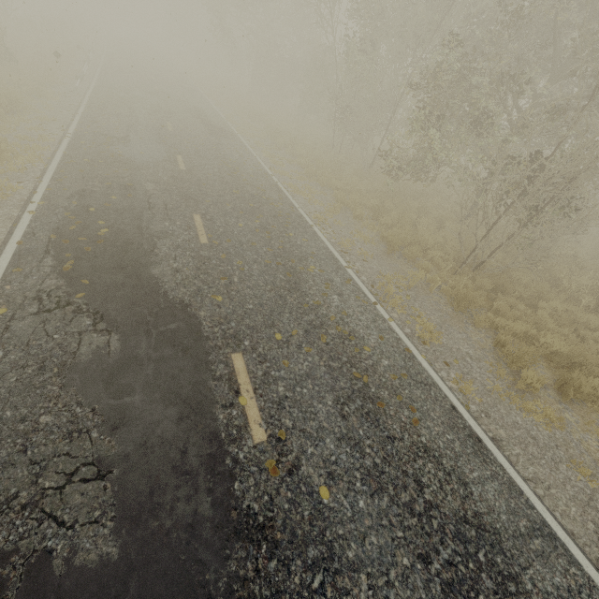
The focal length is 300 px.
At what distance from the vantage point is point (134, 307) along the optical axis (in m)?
5.25

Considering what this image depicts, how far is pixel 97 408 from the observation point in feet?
12.6

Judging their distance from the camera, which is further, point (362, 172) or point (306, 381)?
point (362, 172)

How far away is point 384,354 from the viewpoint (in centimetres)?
586

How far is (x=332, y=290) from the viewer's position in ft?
23.3

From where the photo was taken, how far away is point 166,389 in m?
4.21

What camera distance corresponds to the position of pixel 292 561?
309 cm

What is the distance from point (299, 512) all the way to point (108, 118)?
16812 millimetres

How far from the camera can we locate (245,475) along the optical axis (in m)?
3.60

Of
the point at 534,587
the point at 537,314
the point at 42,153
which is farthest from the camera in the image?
the point at 42,153

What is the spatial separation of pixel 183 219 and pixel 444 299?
24.4 ft

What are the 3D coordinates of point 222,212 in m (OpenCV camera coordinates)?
(-2.25, -2.53, 8.74)

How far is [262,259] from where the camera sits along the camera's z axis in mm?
7336

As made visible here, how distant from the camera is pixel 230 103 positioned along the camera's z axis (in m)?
24.4

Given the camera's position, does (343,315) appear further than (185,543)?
Yes

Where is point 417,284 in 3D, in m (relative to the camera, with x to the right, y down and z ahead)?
(3.46, -0.45, 8.74)

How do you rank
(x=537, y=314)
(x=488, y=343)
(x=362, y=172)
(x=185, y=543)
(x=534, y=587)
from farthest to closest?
(x=362, y=172) > (x=537, y=314) > (x=488, y=343) > (x=534, y=587) > (x=185, y=543)

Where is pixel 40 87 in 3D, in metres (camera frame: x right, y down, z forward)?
(-13.08, -10.71, 15.13)

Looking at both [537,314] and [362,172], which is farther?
[362,172]

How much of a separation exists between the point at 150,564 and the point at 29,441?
1.98 metres
